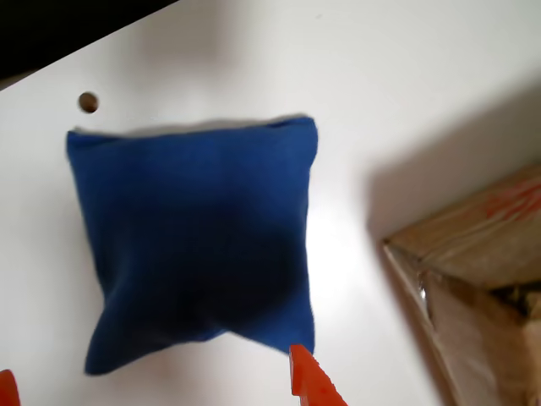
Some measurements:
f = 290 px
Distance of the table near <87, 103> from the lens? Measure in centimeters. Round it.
11cm
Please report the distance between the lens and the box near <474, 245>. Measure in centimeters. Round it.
9cm
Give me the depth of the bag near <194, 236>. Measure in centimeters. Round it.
11cm
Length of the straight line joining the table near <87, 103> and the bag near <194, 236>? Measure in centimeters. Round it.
7cm
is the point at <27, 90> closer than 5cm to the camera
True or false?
false
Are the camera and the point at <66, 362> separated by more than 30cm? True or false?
false
